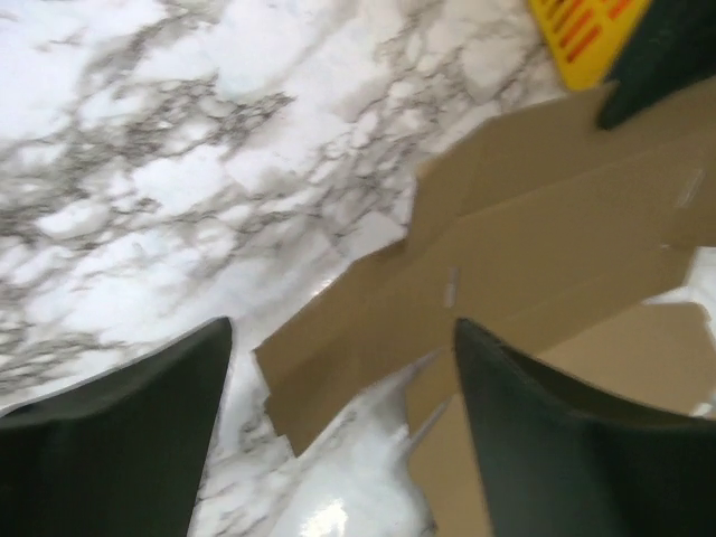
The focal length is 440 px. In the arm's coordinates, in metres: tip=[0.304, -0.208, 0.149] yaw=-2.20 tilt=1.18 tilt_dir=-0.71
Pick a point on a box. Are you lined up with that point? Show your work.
Box: pixel (553, 223)
Spot straight below the gripper: (334, 337)
Offset right in the picture ≈ 0.110 m
Offset up in the picture ≈ 0.061 m
Picture right, in the arm's axes = (cos(yaw), sin(yaw)) = (cos(-2.20), sin(-2.20)) = (-0.589, -0.808)
Picture up, in the arm's axes = (-sin(yaw), cos(yaw)) = (0.808, -0.589)
Move = offset right * picture right + offset up * picture up = 0.110 * (-0.589, -0.808) + 0.061 * (0.808, -0.589) = (-0.016, -0.125) m
Target = tip + move = (0.304, -0.208) + (-0.016, -0.125) = (0.288, -0.333) m
Length of the move = sqrt((-0.016)^2 + (-0.125)^2) = 0.126 m
Lined up (within 0.02 m)? 0.126 >= 0.02, so no
